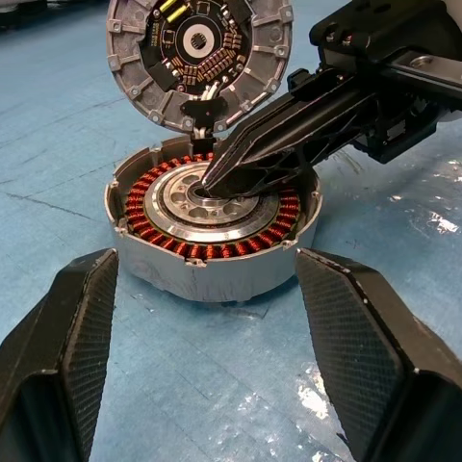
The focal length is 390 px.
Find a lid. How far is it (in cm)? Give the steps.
Pixel: (195, 63)
Opposite edges: (111, 68), (285, 68)
Size in pixels = 285 − 111 = 174 px
Actual size ≈ 8.6 cm
Depth = focal length × actual size / size in pixels = 390 × 8.6 / 174 = 19.3 cm
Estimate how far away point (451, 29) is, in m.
0.139
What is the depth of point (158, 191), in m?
0.177
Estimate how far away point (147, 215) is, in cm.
16.7
